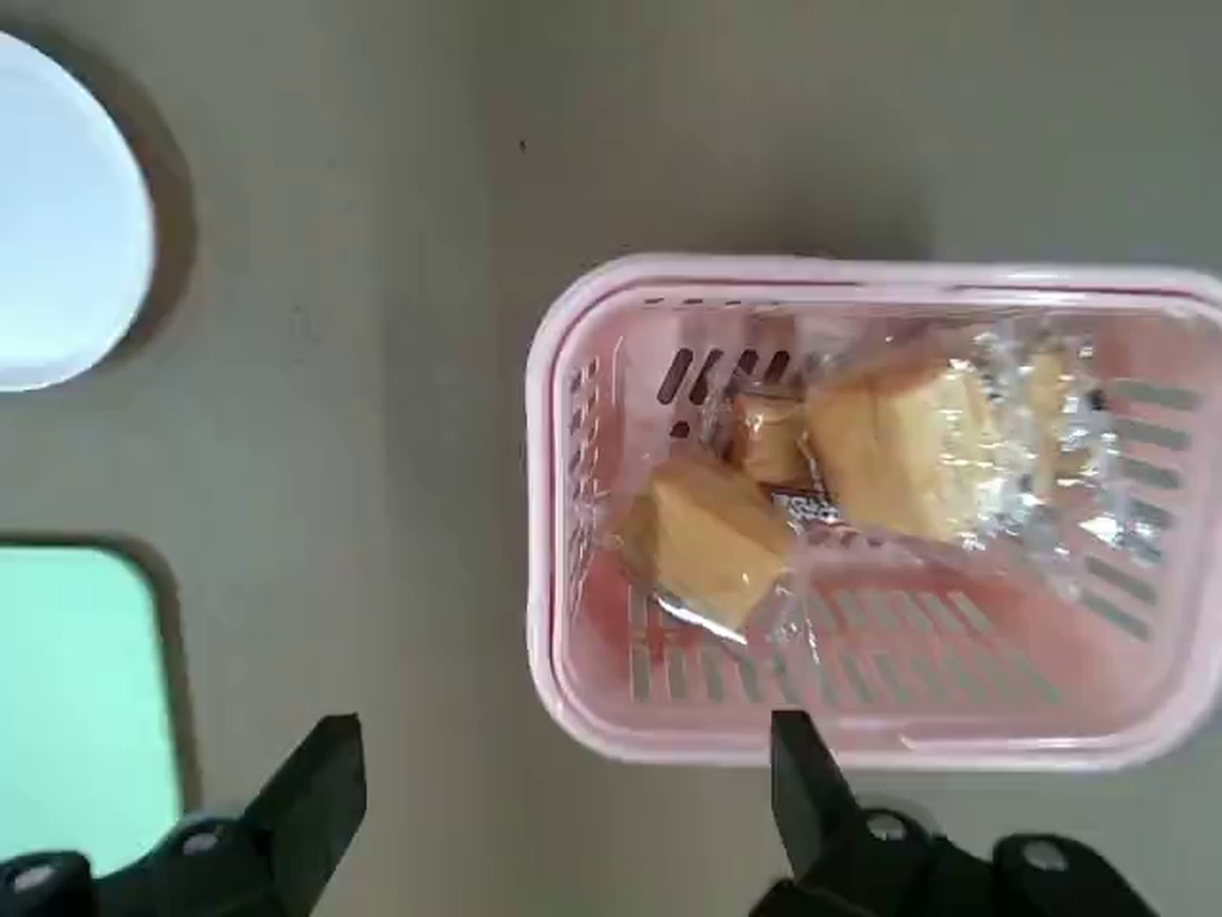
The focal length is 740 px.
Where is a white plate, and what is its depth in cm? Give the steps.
Position in the image: (79, 237)
Edge pixels: (78, 85), (78, 373)
Size in pixels = 373 - 85 = 288 px
Real size ≈ 14.9 cm
Depth = focal length · real size / size in pixels = 740 · 14.9 / 288 = 38.3 cm
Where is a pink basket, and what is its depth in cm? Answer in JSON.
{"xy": [944, 669], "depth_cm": 35.5}
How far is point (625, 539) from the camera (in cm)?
33.7
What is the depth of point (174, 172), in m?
0.397
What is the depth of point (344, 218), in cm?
40.1
